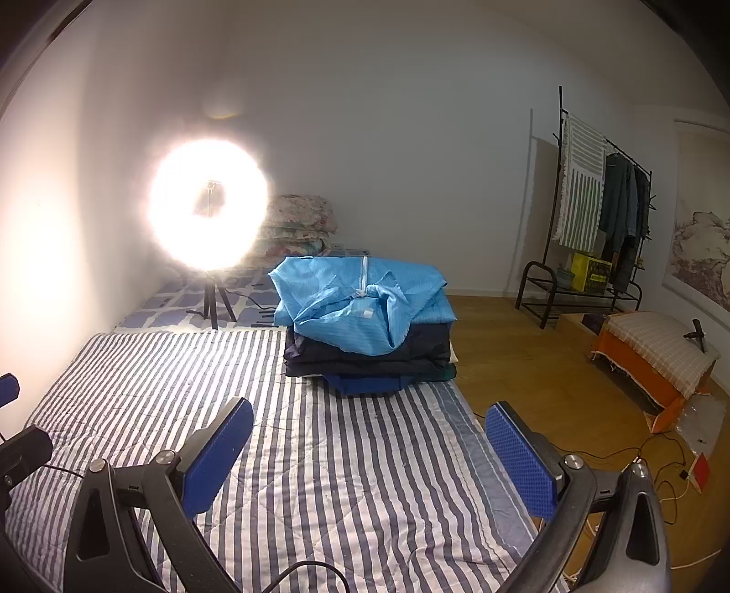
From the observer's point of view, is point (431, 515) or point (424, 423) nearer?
point (431, 515)

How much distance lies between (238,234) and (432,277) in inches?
18.08

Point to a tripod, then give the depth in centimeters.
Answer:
(210, 205), 56.7 centimeters

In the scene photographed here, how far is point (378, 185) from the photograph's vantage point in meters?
1.606

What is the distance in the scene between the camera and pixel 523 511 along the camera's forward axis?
28.1 centimetres

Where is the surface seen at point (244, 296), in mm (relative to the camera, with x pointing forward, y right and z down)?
(937, -422, -74)

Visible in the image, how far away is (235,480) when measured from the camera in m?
0.321

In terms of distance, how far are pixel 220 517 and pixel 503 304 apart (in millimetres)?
2104

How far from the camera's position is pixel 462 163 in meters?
1.614

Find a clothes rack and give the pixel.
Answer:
(557,175)

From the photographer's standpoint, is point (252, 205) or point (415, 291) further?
point (252, 205)

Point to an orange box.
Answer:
(643, 371)

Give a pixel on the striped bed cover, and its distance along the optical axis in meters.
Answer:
[319, 455], 0.388 meters

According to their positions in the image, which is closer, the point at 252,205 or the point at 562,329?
the point at 252,205

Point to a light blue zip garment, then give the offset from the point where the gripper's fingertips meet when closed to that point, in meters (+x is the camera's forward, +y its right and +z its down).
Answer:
[360,305], offset (0.291, -0.006, -0.053)

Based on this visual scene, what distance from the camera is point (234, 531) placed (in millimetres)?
246

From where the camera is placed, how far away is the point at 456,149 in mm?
1565

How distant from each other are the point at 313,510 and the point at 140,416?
1.185 ft

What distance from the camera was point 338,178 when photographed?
5.087ft

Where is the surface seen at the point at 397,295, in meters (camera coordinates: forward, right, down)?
(0.442, 0.053, -0.033)

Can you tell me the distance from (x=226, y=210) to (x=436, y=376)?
0.601 meters

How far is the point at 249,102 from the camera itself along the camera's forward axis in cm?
122.4
